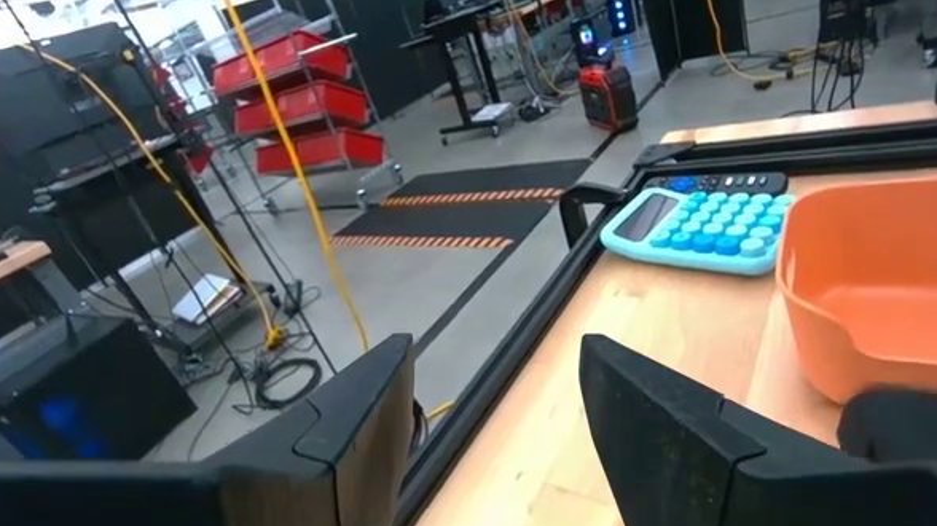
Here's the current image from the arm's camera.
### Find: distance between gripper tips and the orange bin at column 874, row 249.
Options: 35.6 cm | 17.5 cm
35.6 cm

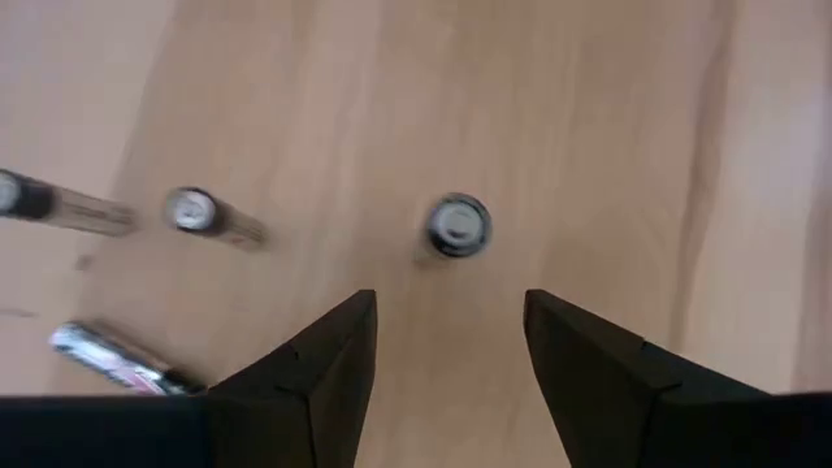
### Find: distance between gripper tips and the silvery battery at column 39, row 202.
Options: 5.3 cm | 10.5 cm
10.5 cm

